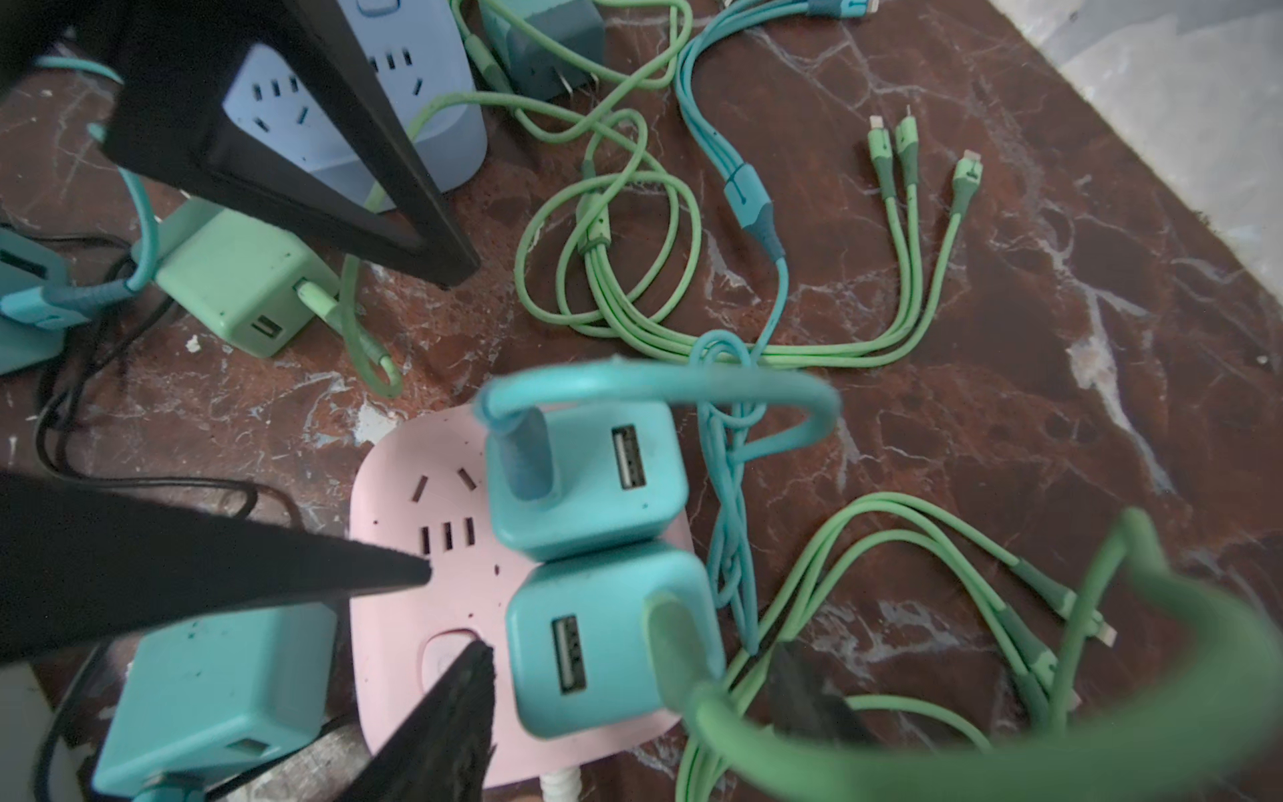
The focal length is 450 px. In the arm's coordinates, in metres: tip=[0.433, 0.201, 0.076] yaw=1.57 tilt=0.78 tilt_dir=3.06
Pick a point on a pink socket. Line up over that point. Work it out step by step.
Pink socket: at (417, 500)
Where the gripper would land: (619, 661)
Gap right in the image ≈ -0.057 m
Gap up in the image ≈ 0.035 m
Image right, in the arm's axes = (cos(yaw), sin(yaw)) = (cos(1.57), sin(1.57)) = (0.001, 1.000)
Image up, in the arm's axes = (-sin(yaw), cos(yaw)) = (-1.000, 0.001)
Move = gap right × image right + gap up × image up = -0.057 × (0.001, 1.000) + 0.035 × (-1.000, 0.001) = (-0.035, -0.057) m
New position = tip + move = (0.433, 0.201) + (-0.035, -0.057) = (0.398, 0.144) m
Distance to move = √((-0.035)² + (-0.057)²) = 0.067 m
Lined up already (within 0.02 m)? 0.067 ≥ 0.02, so no
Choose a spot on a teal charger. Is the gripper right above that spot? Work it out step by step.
Teal charger: at (215, 695)
Where the gripper would land: (619, 661)
Gap right in the image ≈ -0.098 m
Gap up in the image ≈ -0.010 m
Image right, in the arm's axes = (cos(yaw), sin(yaw)) = (cos(1.57), sin(1.57)) = (0.001, 1.000)
Image up, in the arm's axes = (-sin(yaw), cos(yaw)) = (-1.000, 0.001)
Move = gap right × image right + gap up × image up = -0.098 × (0.001, 1.000) + (-0.010) × (-1.000, 0.001) = (0.010, -0.098) m
New position = tip + move = (0.433, 0.201) + (0.010, -0.098) = (0.443, 0.103) m
Distance to move = √(0.010² + (-0.098)²) = 0.099 m
Lined up (within 0.02 m)? 0.099 ≥ 0.02, so no
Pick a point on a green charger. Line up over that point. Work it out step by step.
Green charger: at (236, 284)
Where the gripper would land: (619, 661)
Gap right in the image ≈ -0.125 m
Gap up in the image ≈ 0.103 m
Image right, in the arm's axes = (cos(yaw), sin(yaw)) = (cos(1.57), sin(1.57)) = (0.001, 1.000)
Image up, in the arm's axes = (-sin(yaw), cos(yaw)) = (-1.000, 0.001)
Move = gap right × image right + gap up × image up = -0.125 × (0.001, 1.000) + 0.103 × (-1.000, 0.001) = (-0.103, -0.125) m
New position = tip + move = (0.433, 0.201) + (-0.103, -0.125) = (0.330, 0.076) m
Distance to move = √((-0.103)² + (-0.125)²) = 0.162 m
Lined up already (within 0.02 m)? 0.162 ≥ 0.02, so no
